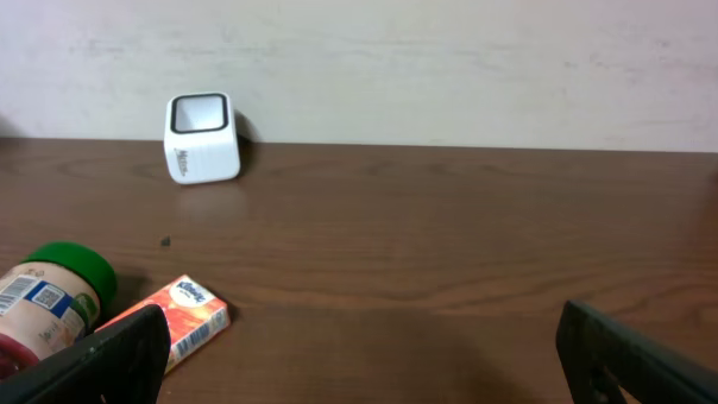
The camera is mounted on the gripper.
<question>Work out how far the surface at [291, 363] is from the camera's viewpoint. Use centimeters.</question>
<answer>Estimated at 27.5 centimeters.</answer>
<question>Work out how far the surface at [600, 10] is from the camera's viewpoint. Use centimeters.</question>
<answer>Estimated at 48.9 centimeters.</answer>
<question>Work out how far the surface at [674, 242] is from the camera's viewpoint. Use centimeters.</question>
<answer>Estimated at 39.5 centimeters.</answer>
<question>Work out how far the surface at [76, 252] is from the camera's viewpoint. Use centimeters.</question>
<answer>Estimated at 28.2 centimeters.</answer>
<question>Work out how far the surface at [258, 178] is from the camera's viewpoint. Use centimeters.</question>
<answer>Estimated at 50.8 centimeters.</answer>
